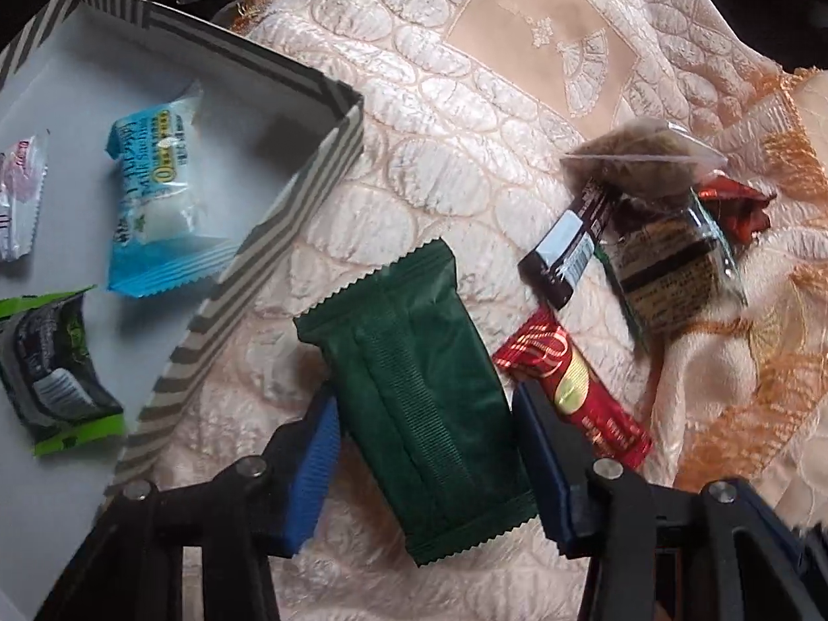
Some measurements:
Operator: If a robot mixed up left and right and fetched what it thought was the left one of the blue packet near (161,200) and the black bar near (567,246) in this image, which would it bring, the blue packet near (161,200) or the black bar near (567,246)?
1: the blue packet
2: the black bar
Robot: 2: the black bar
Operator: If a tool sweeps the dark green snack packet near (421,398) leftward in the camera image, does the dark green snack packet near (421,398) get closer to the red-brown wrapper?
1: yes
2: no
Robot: 2: no
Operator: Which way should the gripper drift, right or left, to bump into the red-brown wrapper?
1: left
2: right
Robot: 2: right
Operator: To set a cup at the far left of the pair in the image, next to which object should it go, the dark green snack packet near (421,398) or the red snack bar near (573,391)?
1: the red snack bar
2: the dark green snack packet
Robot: 2: the dark green snack packet
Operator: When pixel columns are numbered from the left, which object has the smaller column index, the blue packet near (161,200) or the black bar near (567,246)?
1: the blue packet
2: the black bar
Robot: 1: the blue packet
